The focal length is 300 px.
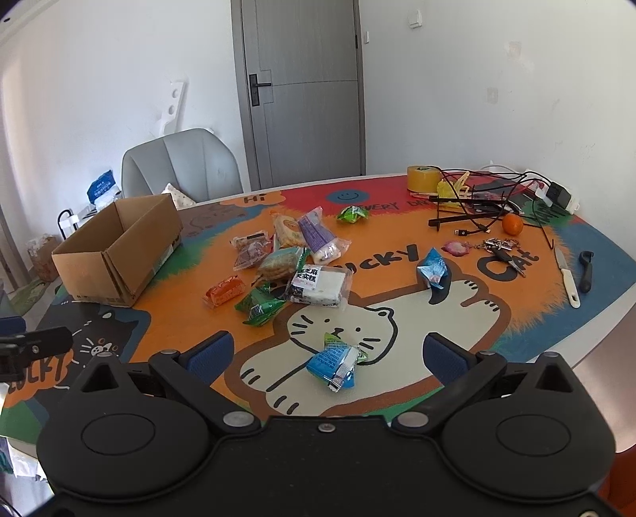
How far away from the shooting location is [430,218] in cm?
53.1

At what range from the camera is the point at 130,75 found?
138.2cm

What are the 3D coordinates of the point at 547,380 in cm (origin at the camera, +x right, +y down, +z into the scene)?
(6.9, 3.7, 6.8)

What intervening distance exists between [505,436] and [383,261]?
38.1 centimetres

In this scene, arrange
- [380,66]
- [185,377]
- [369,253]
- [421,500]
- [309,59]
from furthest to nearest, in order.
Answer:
1. [309,59]
2. [380,66]
3. [369,253]
4. [185,377]
5. [421,500]

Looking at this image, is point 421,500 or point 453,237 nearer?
point 421,500

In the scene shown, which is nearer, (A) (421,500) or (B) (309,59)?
(A) (421,500)

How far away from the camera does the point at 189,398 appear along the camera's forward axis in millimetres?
61

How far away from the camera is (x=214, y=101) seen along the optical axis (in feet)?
5.44

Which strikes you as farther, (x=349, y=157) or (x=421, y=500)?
(x=349, y=157)

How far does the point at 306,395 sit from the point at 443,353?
6.97 inches

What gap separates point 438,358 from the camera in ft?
0.37

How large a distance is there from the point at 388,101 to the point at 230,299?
1590mm

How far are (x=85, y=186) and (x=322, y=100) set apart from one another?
1911mm

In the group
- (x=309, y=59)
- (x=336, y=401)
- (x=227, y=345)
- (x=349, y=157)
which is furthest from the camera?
(x=349, y=157)

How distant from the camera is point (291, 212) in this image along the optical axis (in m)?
0.59

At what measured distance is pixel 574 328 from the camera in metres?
0.27

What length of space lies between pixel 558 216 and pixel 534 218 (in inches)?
3.55

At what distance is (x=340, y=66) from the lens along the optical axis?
67.66 inches

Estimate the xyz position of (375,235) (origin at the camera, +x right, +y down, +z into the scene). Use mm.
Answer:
(80, -45, 487)

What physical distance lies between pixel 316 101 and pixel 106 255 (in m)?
1.88

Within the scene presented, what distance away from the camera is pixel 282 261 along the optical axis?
370 millimetres

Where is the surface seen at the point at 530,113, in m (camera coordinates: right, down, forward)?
(0.580, -0.422, 0.616)
